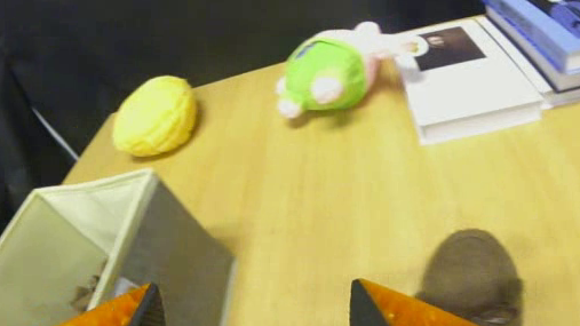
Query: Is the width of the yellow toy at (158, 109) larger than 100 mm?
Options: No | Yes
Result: Yes
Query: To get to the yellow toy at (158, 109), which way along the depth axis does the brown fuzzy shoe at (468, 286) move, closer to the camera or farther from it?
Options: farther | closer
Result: farther
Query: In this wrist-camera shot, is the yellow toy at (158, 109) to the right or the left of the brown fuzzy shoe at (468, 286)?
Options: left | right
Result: left
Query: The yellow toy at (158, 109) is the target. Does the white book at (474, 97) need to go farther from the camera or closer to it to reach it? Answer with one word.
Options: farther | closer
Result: farther
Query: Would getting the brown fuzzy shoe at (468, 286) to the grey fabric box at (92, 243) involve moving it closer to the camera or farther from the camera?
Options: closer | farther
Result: farther
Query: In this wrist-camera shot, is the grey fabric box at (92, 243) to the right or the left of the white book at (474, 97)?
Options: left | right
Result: left
